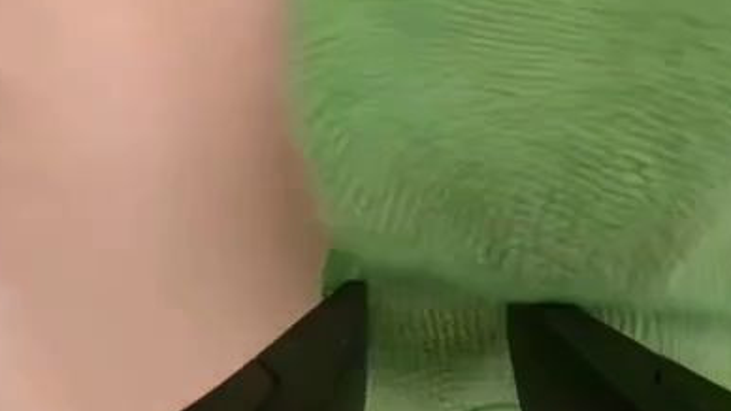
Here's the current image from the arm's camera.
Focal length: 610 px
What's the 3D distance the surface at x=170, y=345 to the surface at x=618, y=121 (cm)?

9.0 cm

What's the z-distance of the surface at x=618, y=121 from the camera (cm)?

9.2 cm

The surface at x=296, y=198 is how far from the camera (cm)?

11.0 cm

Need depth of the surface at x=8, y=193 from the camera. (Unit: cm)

11.6 cm

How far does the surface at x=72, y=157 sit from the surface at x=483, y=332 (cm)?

8.0 cm

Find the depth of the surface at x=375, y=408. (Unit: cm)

11.3 cm

